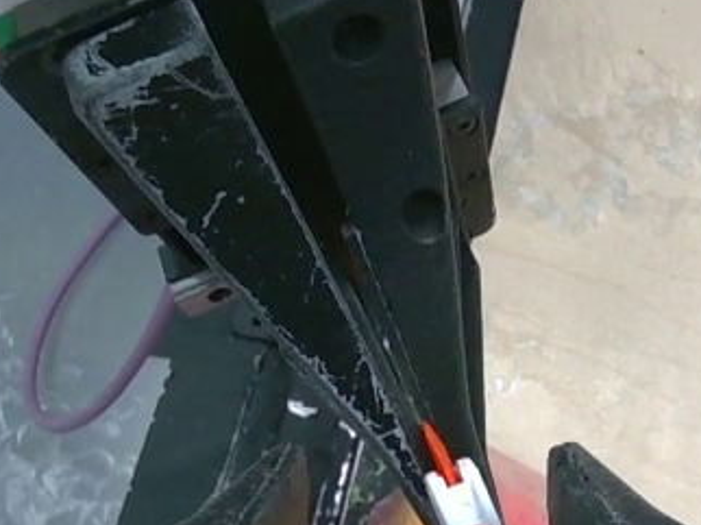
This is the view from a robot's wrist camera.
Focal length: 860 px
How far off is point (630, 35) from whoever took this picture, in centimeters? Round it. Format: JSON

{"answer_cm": 54}

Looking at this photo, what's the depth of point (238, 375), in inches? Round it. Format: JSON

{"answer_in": 18}

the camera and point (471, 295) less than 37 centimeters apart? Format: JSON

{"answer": true}

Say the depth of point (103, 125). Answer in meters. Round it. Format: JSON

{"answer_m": 0.13}

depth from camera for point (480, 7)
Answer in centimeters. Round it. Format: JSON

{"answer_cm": 57}

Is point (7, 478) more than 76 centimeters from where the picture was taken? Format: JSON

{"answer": false}

